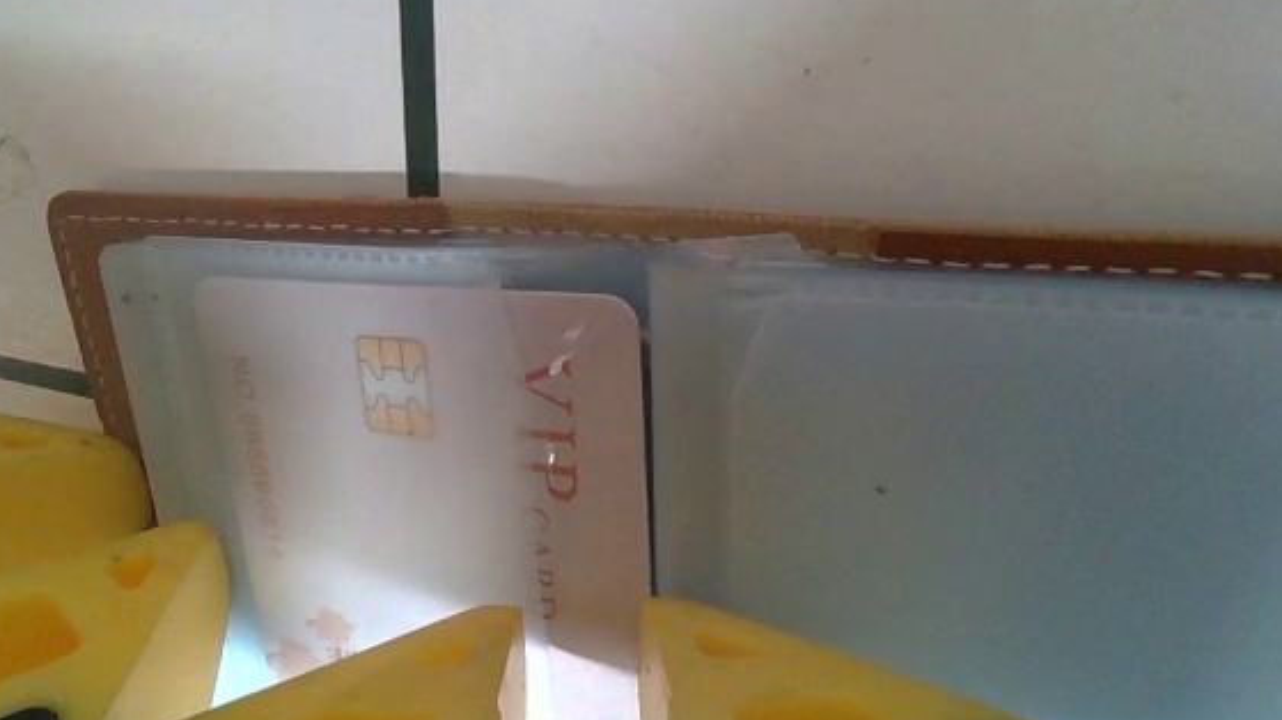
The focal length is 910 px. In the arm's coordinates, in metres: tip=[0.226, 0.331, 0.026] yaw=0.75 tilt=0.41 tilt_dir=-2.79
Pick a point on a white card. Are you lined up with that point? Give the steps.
White card: pixel (413, 468)
Where the gripper would land: (599, 620)
Gap right in the picture: about -0.022 m
Gap up in the picture: about 0.015 m
Picture right, in the arm's axes = (cos(yaw), sin(yaw)) = (cos(0.75), sin(0.75)) = (0.732, 0.682)
Picture up, in the arm's axes = (-sin(yaw), cos(yaw)) = (-0.682, 0.732)
Move = gap right * picture right + gap up * picture up = -0.022 * (0.732, 0.682) + 0.015 * (-0.682, 0.732) = (-0.026, -0.004) m
Goal = tip + move = (0.226, 0.331) + (-0.026, -0.004) = (0.200, 0.327) m
Length of the move = sqrt((-0.026)^2 + (-0.004)^2) = 0.026 m
Lined up (within 0.02 m)? 0.026 >= 0.02, so no
